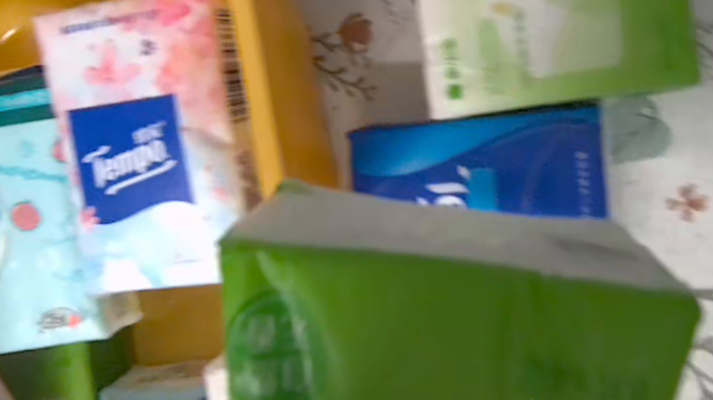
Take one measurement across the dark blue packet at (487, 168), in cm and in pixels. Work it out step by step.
Physical size: about 7.2 cm
Edge pixels: (352, 179), (606, 160)
Apparent size = sqrt((606 - 352)^2 + (179 - 160)^2) = 255 px
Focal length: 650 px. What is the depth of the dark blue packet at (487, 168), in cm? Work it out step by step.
Distance from the camera = focal length * physical size / apparent size = 650 * 7.2 / 255 = 18.4 cm
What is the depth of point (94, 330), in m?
0.187
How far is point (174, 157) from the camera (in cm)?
16.7
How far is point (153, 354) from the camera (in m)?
0.235
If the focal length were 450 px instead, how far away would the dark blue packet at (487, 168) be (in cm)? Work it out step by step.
Distance from the camera = focal length * physical size / apparent size = 450 * 7.2 / 255 = 12.7 cm
